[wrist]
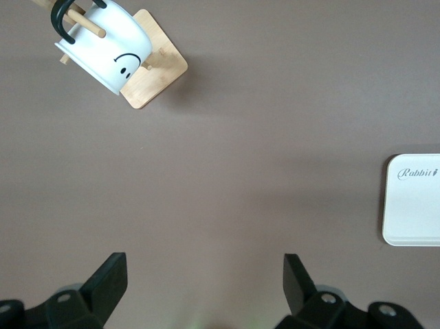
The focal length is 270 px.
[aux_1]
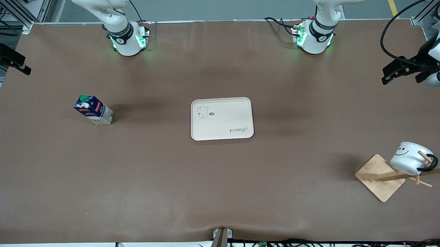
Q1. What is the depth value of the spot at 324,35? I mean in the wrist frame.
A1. About 577 millimetres

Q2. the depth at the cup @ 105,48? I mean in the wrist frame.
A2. About 321 millimetres

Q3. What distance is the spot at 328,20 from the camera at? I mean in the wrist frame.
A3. About 572 millimetres

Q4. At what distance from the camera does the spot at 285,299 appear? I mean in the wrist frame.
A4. About 675 millimetres

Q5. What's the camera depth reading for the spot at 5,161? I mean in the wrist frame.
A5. About 662 millimetres

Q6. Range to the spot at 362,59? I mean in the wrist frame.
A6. About 581 millimetres

